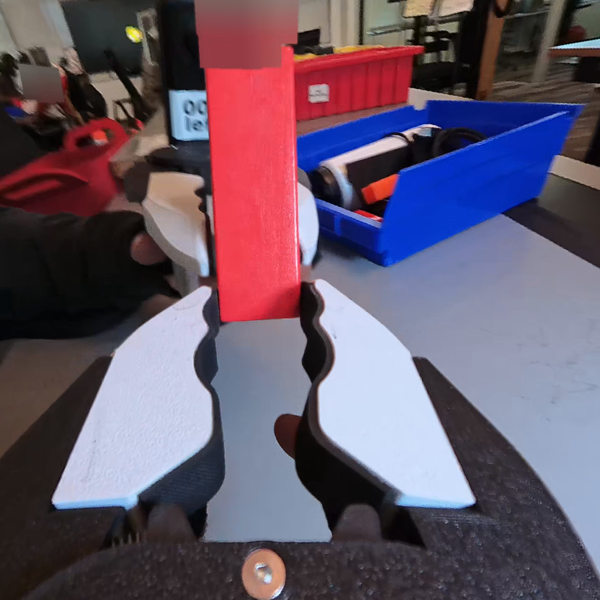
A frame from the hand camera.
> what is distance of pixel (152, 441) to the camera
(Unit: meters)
Estimated at 0.068 m.
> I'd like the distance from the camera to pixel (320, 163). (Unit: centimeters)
Roughly 48.3 cm from the viewpoint.
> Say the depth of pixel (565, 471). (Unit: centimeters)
21.2 cm.
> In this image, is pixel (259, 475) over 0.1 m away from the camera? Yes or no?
yes
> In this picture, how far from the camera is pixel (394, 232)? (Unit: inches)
Roughly 14.6 in from the viewpoint.
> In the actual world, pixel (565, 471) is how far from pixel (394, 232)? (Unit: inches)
Just about 9.1 in.
